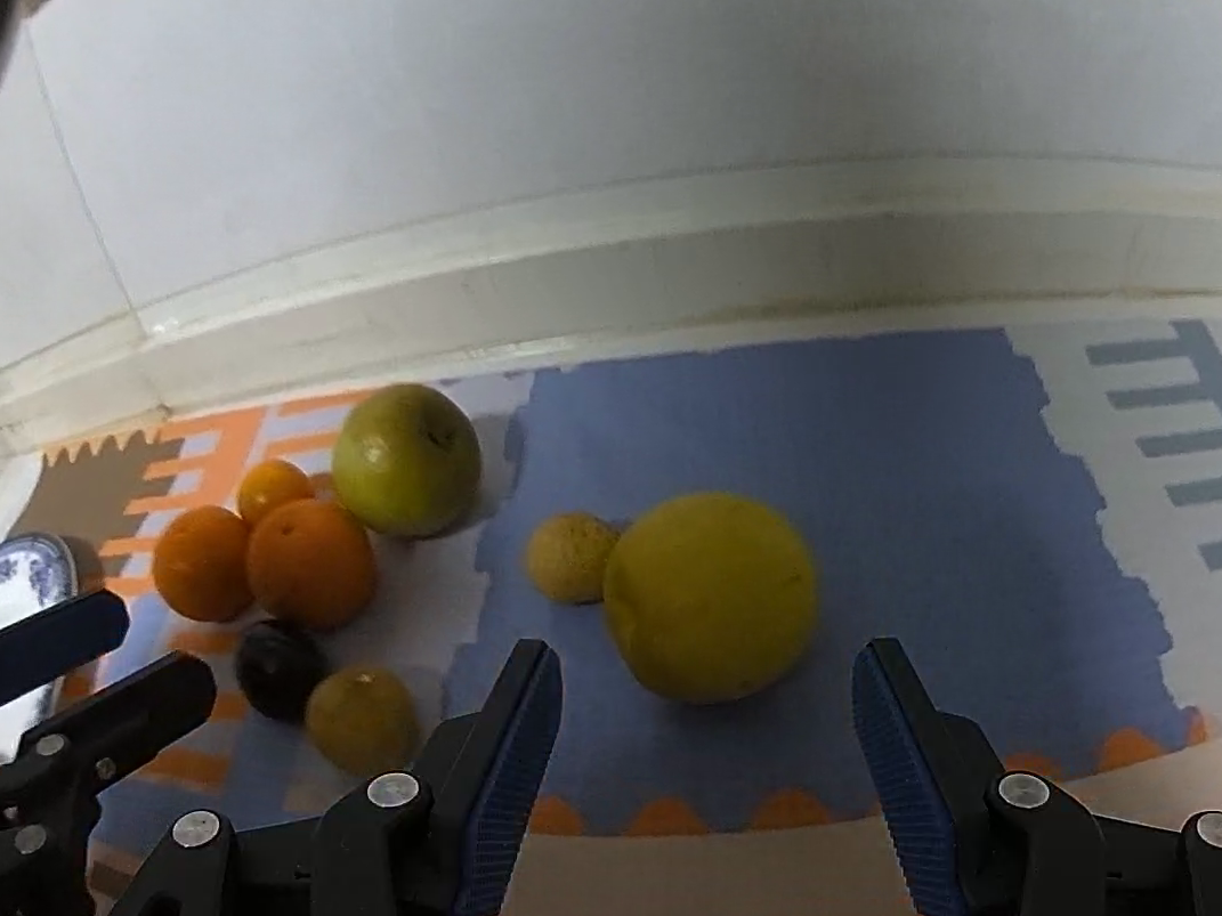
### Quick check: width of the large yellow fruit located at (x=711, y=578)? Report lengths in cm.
4.7 cm.

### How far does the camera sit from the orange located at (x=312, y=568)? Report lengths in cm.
17.7 cm.

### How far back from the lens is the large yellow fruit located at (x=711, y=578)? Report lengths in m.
0.143 m.

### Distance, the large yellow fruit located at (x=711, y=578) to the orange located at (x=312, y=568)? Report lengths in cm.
11.9 cm.

